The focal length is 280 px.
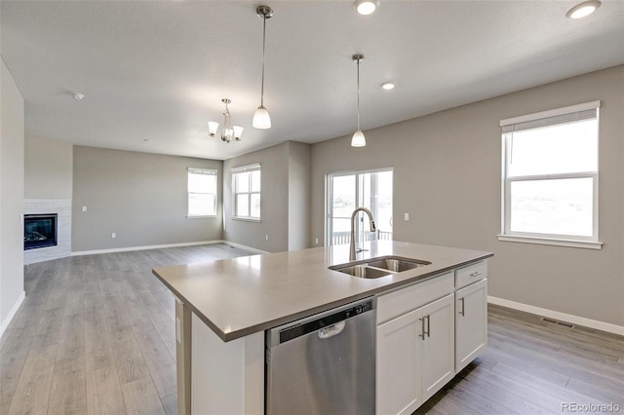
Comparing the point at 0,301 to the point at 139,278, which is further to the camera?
the point at 139,278

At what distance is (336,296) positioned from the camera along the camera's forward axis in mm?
1245

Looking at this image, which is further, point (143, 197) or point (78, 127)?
point (143, 197)

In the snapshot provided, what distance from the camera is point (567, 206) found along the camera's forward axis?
3062 millimetres

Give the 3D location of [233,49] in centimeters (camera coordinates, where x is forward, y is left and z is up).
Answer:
(243, 68, 137)

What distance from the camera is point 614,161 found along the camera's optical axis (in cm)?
271

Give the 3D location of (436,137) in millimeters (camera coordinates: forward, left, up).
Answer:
(4129, -1828, 1025)

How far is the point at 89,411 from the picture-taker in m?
1.72

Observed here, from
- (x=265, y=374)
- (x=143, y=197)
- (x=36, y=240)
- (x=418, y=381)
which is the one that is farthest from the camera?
(x=143, y=197)

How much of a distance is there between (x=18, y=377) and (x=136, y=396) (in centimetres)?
98

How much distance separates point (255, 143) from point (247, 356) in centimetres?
574

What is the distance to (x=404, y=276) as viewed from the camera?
1593 mm

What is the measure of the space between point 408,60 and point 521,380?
2.76m

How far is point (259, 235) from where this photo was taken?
696cm

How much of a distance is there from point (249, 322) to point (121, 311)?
317 centimetres

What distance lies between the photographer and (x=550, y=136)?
3.19 meters

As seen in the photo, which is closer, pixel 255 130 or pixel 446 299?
pixel 446 299

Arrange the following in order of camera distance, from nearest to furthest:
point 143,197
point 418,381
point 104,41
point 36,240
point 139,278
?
point 418,381 → point 104,41 → point 139,278 → point 36,240 → point 143,197

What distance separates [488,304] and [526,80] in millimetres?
2652

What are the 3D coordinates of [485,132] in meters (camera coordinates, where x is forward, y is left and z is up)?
(3.62, -2.23, 0.97)

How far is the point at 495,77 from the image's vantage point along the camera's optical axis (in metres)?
2.97

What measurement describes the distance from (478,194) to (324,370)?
3.39m

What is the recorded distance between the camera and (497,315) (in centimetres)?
319
